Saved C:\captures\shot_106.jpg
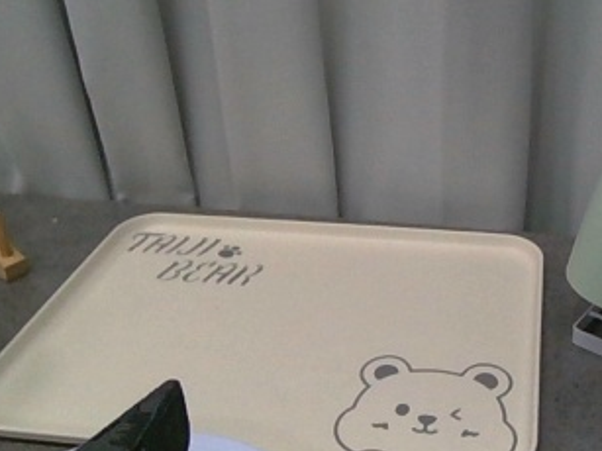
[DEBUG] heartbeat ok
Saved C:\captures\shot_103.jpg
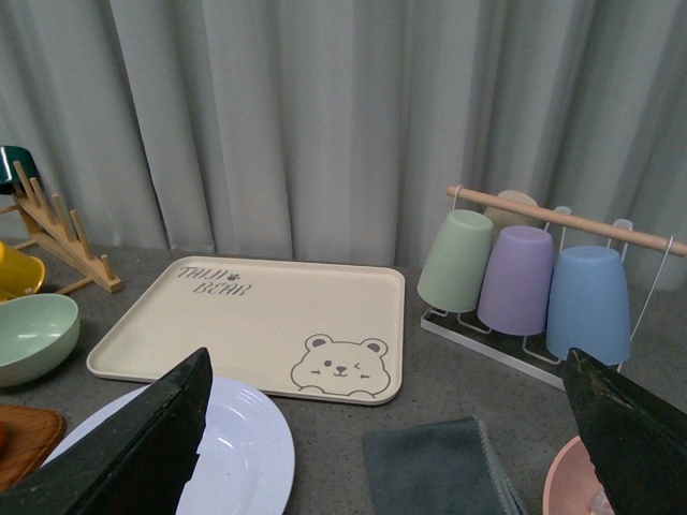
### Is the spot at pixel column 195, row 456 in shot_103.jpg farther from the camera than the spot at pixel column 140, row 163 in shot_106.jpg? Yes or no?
No.

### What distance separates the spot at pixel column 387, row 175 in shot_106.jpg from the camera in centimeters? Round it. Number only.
71

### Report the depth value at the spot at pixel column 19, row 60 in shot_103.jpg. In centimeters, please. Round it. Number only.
64

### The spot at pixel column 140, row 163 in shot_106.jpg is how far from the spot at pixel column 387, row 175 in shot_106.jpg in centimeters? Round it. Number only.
24

